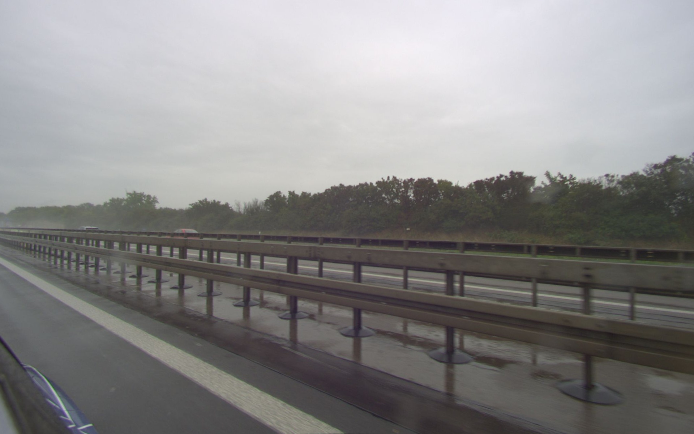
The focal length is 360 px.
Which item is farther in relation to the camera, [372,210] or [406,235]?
[372,210]

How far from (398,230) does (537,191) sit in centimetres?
1190

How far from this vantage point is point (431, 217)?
30700mm

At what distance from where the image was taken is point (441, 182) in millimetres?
32975

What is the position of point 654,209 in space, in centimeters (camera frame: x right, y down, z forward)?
(1958, -41, 2255)

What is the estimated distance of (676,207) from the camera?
22345 mm

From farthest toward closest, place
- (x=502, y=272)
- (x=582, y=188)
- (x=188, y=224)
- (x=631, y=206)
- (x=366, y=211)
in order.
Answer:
(x=188, y=224), (x=366, y=211), (x=582, y=188), (x=631, y=206), (x=502, y=272)

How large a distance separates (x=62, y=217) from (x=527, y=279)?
166 inches

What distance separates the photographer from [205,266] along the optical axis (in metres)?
13.8

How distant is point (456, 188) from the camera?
3154 centimetres

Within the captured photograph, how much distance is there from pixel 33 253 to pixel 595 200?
113ft

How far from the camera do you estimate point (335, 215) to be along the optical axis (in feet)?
129

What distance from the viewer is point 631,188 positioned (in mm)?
23264

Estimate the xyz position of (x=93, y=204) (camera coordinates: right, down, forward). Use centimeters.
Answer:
(-221, -9, 320)

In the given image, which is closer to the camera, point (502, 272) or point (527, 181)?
point (502, 272)

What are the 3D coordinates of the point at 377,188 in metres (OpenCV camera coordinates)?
(3.44, -2.58, 34.95)

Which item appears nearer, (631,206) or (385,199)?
(631,206)

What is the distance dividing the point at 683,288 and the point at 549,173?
30165mm

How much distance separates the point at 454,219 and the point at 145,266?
83.8ft

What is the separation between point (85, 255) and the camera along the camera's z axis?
1227 cm

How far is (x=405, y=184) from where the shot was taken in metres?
34.7

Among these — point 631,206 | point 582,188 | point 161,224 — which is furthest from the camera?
point 161,224

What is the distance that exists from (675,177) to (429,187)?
53.8 ft
